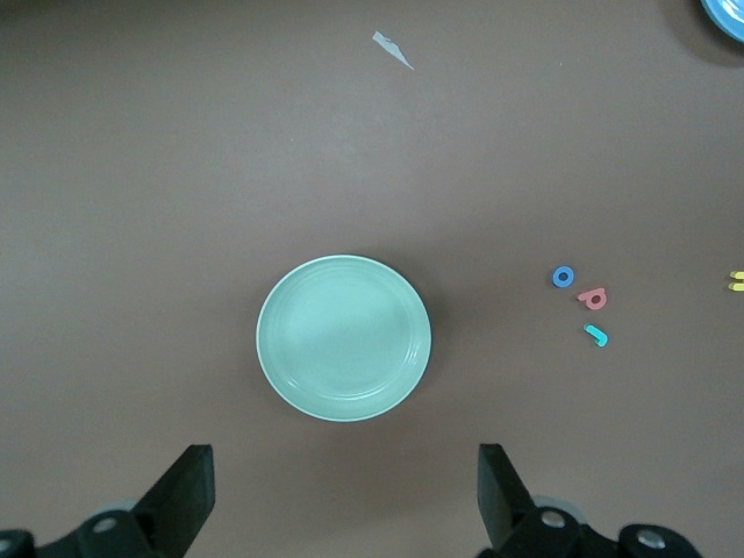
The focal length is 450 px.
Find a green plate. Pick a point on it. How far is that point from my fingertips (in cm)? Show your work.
Where the fingertips would meet: pixel (347, 454), depth ≈ 16.4 cm
Green plate: pixel (344, 330), depth ≈ 53.1 cm
Ahead = object depth - fingertip depth = 53.1 - 16.4 = 36.7 cm
Right of the fingertips ≈ -2.6 cm
Down from the fingertips ≈ -0.7 cm
Straight-line distance = sqrt(ahead^2 + right^2 + down^2) = sqrt(36.7^2 + (-2.6)^2 + (-0.7)^2) = 36.8 cm
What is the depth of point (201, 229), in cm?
50.7
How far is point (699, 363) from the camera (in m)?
0.56
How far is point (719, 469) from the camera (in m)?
0.59
